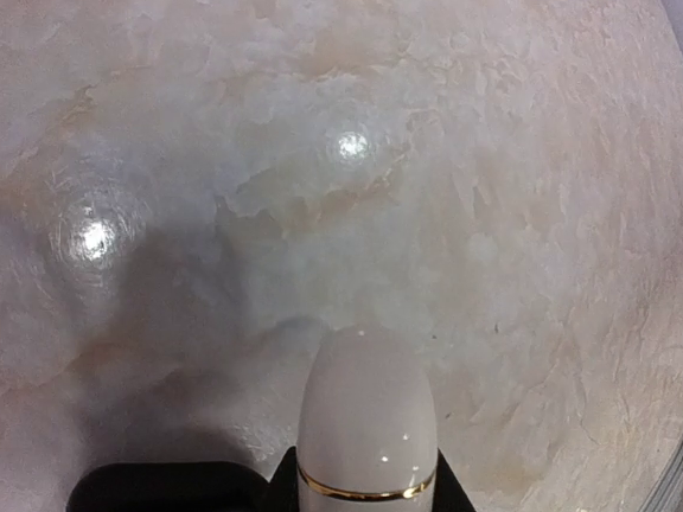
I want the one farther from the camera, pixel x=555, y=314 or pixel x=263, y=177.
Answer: Pixel x=555, y=314
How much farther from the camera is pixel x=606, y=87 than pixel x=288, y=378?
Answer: 116 millimeters
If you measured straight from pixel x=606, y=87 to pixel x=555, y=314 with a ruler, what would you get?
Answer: 185 millimeters
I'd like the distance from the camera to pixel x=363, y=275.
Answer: 149 millimeters
